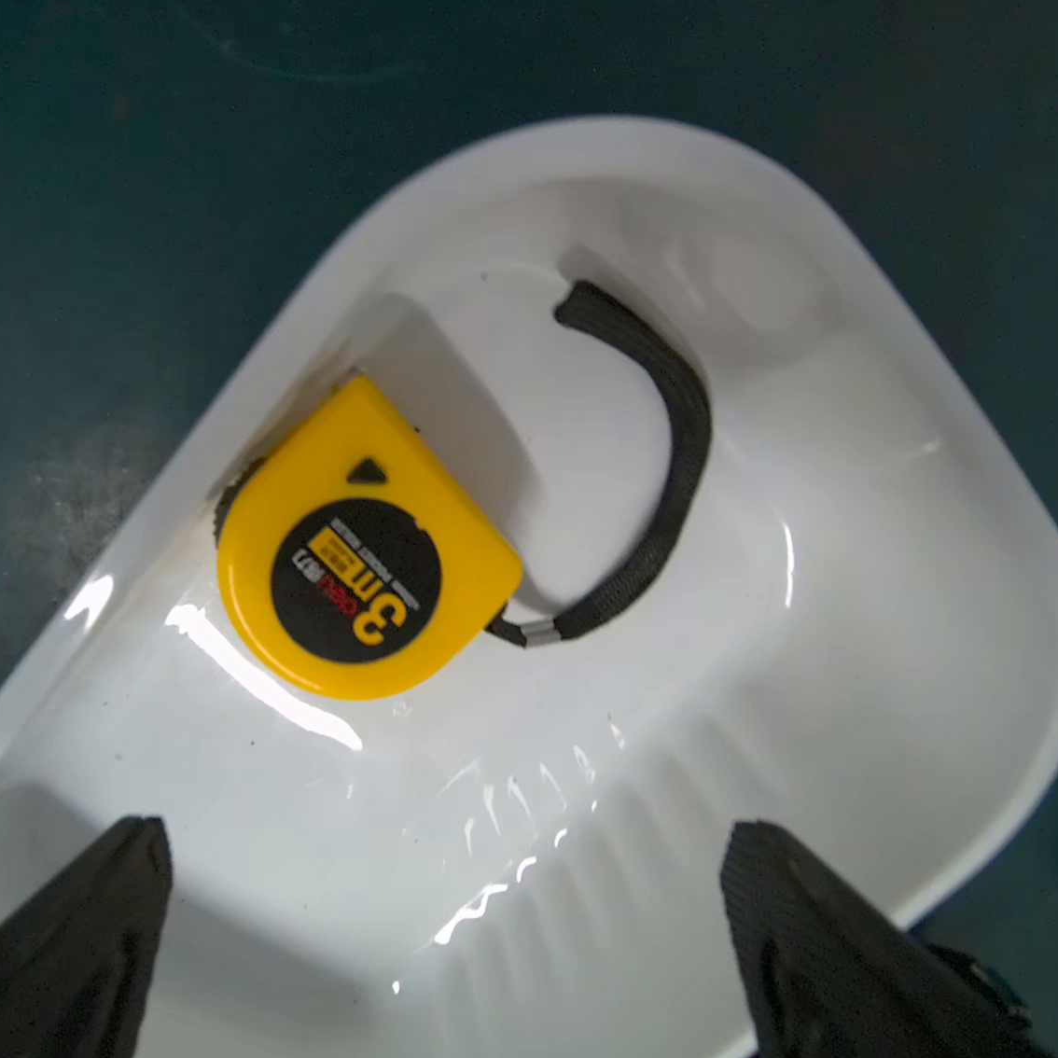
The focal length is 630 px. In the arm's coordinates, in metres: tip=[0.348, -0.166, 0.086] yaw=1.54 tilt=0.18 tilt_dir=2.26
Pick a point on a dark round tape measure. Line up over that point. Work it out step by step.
Dark round tape measure: pixel (355, 571)
Where the gripper would land: (421, 672)
Error right in the image ≈ -0.014 m
Error up in the image ≈ 0.025 m
Image right, in the arm's axes = (cos(yaw), sin(yaw)) = (cos(1.54), sin(1.54)) = (0.031, 1.000)
Image up, in the arm's axes = (-sin(yaw), cos(yaw)) = (-1.000, 0.031)
Move = error right × image right + error up × image up = -0.014 × (0.031, 1.000) + 0.025 × (-1.000, 0.031) = (-0.025, -0.013) m
New position = tip + move = (0.348, -0.166) + (-0.025, -0.013) = (0.323, -0.179) m
Distance to move = √((-0.025)² + (-0.013)²) = 0.028 m
Lined up already (within 0.02 m)? 0.028 ≥ 0.02, so no
